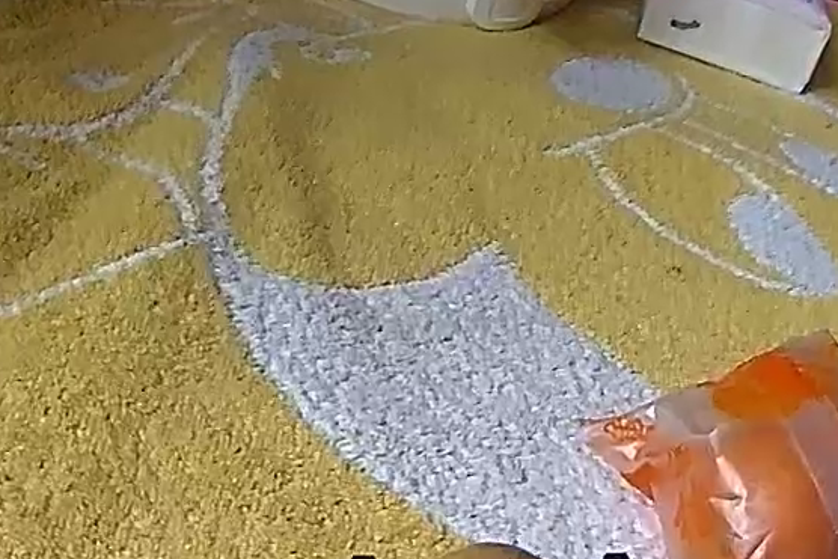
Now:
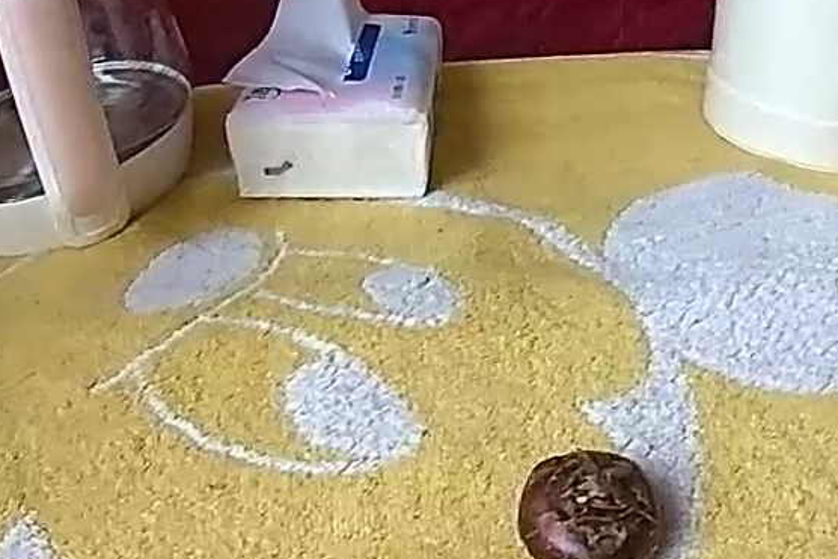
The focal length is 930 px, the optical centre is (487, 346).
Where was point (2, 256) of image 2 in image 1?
[390, 12]
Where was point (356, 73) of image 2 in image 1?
out of view
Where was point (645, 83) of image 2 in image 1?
out of view
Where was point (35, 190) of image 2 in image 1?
out of view
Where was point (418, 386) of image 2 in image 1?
out of view
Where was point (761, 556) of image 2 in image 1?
out of view
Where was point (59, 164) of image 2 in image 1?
out of view
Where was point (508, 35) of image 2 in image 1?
out of view
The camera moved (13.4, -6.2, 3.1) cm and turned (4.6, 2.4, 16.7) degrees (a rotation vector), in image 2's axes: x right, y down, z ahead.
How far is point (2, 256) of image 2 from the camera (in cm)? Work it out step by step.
Same point in image 1: (390, 12)
Lens distortion: too large to triangulate
Depth by eye ≈ 40.4 cm
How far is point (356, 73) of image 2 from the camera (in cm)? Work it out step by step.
Same point in image 1: out of view, so can't triangulate
Depth by eye ≈ 42.9 cm
